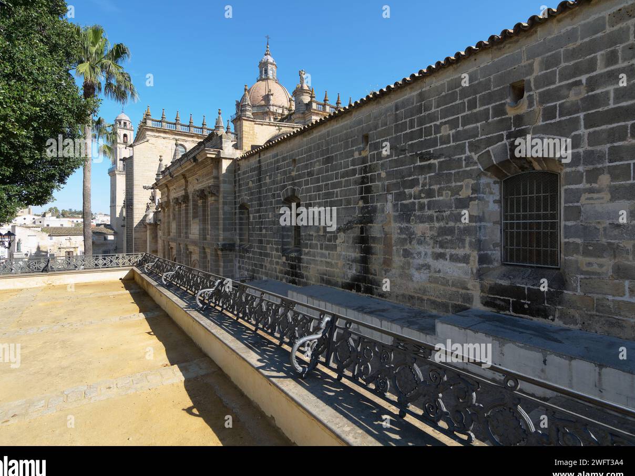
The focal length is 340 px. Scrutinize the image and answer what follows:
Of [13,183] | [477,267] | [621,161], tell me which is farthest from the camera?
[13,183]

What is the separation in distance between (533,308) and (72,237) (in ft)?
193

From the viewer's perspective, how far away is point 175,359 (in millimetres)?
6457

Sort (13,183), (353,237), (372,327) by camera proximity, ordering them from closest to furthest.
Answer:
(372,327) < (353,237) < (13,183)

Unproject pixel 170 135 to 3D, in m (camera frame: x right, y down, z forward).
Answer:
(-14.07, -9.83, 32.18)

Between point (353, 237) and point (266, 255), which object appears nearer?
point (353, 237)

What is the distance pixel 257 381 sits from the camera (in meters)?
4.47

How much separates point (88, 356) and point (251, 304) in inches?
148

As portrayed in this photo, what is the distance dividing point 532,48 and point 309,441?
618cm

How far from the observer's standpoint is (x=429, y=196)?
263 inches

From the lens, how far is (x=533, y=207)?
17.9 ft

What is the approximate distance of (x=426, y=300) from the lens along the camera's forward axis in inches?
265

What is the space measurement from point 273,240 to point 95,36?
51.8 feet

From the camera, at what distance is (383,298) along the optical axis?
769 centimetres

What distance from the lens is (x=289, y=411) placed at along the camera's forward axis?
370 centimetres

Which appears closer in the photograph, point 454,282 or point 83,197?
point 454,282

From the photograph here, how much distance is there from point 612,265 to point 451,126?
11.0 feet

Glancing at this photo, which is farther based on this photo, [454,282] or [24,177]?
[24,177]

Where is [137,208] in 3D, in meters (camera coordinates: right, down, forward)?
(-16.88, -2.78, 31.36)

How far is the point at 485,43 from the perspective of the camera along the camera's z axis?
18.7 ft

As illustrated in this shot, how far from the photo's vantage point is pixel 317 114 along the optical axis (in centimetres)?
2486

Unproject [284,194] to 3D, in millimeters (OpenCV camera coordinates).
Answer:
(-1126, -1472, 11512)

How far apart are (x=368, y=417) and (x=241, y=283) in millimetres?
4159
